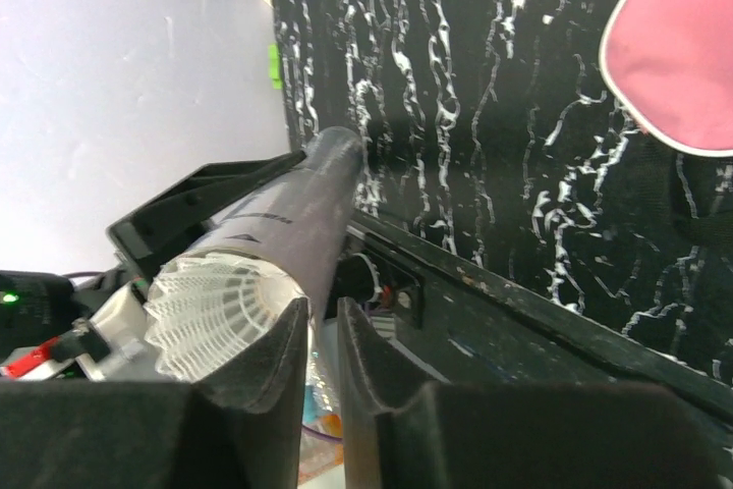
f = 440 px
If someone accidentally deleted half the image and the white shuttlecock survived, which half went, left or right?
right
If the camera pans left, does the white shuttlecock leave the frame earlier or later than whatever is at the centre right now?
later
